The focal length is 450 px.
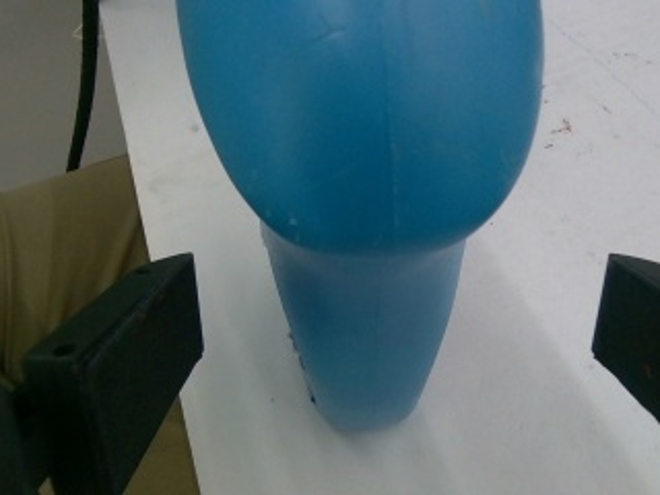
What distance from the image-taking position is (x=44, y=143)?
133.1 cm

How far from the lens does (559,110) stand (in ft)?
0.892

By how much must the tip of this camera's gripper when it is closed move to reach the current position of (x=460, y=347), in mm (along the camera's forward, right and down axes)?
(85, 44, 38)

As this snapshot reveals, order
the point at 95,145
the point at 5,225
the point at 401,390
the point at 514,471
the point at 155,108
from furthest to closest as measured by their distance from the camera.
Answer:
the point at 95,145 → the point at 5,225 → the point at 155,108 → the point at 514,471 → the point at 401,390

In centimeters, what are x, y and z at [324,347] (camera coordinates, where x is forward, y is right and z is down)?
(10.1, -0.1, 2.2)

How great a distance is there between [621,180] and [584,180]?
0.021 metres

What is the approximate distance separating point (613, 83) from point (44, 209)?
47.5 centimetres

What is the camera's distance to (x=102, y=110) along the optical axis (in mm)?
1234

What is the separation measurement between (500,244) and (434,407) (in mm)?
90

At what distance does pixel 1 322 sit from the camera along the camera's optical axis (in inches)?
14.64

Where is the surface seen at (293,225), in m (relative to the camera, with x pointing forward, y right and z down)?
(0.057, -0.004, -0.003)

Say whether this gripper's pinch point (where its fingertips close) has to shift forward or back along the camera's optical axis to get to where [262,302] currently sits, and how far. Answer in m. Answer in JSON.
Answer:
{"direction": "forward", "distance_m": 0.103}

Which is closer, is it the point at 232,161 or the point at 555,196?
the point at 232,161

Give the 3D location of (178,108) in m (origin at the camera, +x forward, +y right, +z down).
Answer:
(0.289, -0.095, -0.088)

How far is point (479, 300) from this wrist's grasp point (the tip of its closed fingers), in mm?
113

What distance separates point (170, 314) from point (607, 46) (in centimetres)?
34.8

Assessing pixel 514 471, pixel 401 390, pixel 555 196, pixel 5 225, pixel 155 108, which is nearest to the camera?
pixel 401 390

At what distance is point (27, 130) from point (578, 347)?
1587 millimetres

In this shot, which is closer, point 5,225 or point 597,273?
point 597,273

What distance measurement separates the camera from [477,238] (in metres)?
0.226

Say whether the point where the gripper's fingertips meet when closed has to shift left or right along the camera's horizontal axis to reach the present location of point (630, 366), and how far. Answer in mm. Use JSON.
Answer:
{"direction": "right", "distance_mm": 44}

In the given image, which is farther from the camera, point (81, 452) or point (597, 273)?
point (597, 273)

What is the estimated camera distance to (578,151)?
0.254 metres

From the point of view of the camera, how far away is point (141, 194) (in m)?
0.253

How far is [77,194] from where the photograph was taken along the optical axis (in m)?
0.438

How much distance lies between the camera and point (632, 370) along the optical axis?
0.085 meters

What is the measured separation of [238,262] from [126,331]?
6.19 inches
